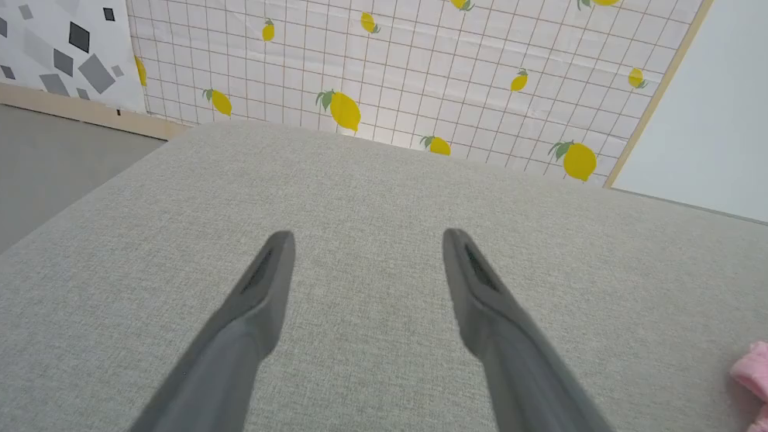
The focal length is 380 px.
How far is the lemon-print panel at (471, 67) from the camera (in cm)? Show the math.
True size ≈ 122.9 cm
Edges: (144, 67), (670, 67)
Size in the image = 670 − 144 = 526 px
Depth = focal length × true size ÷ size in the image = 380 × 122.9 ÷ 526 = 88.8 cm
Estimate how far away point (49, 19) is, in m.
0.96
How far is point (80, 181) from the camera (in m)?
0.91
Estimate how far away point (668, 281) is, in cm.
28.9
